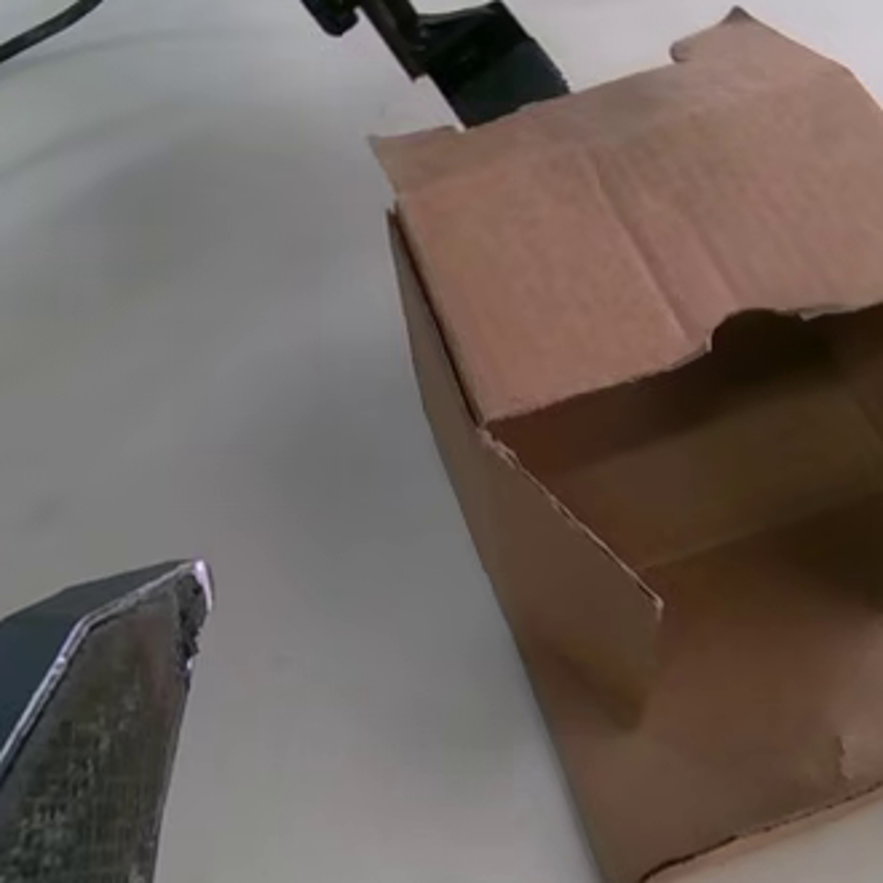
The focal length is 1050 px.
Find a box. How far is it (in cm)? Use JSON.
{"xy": [702, 303], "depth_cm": 19.5}
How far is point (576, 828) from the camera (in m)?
0.211
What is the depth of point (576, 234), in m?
0.208
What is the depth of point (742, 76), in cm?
23.6
